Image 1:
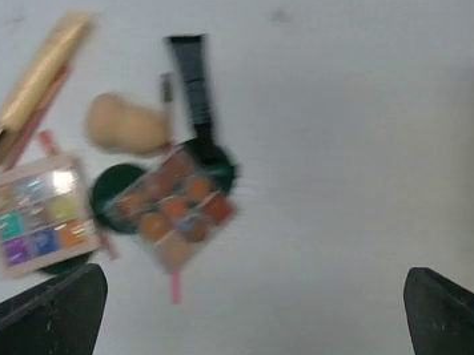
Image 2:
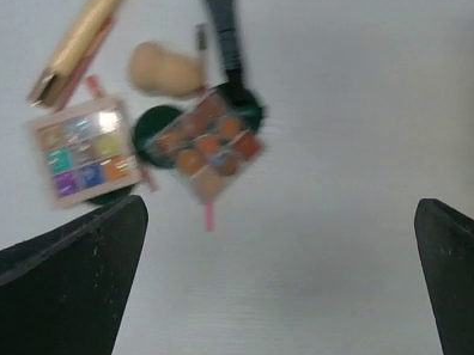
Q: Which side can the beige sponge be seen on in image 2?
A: left
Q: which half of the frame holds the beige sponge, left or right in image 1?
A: left
